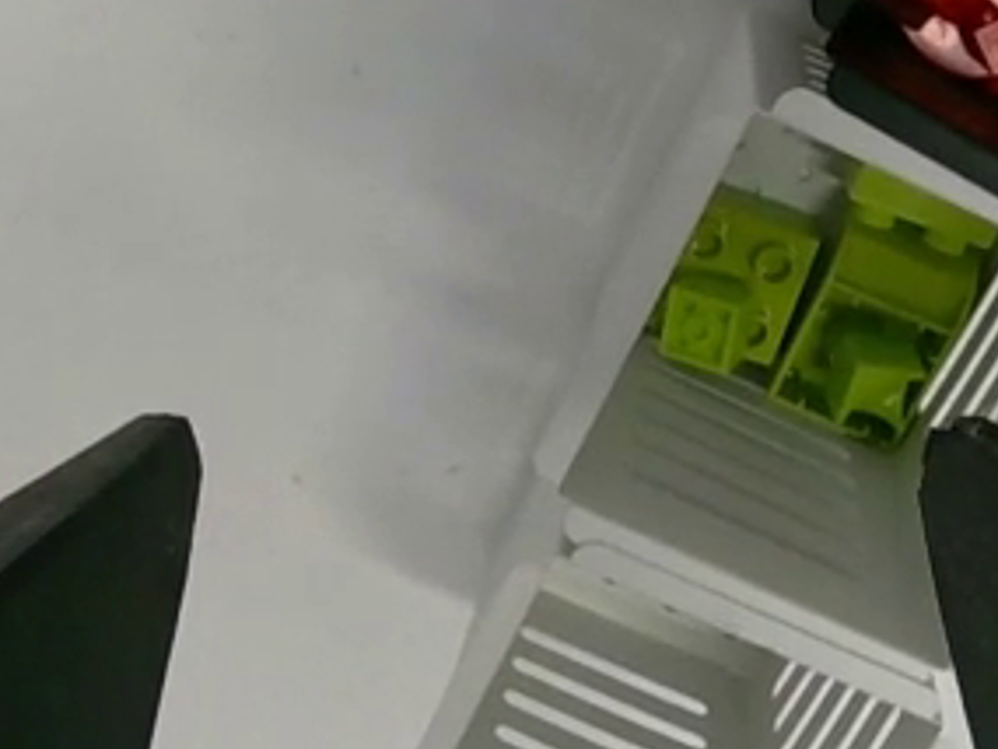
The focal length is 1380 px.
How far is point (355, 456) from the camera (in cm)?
35.0
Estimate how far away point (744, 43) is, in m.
0.273
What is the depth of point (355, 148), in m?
0.325
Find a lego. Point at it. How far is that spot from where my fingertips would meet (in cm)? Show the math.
Where the fingertips would meet: pixel (556, 445), depth ~ 14.9 cm
Lego: pixel (723, 316), depth ~ 30.5 cm
Ahead = object depth - fingertip depth = 30.5 - 14.9 = 15.6 cm
Right of the fingertips ~ 3.4 cm
Down from the fingertips ~ -0.6 cm
Straight-line distance = sqrt(ahead**2 + right**2 + down**2) = sqrt(15.6**2 + 3.4**2 + (-0.6)**2) = 16.0 cm
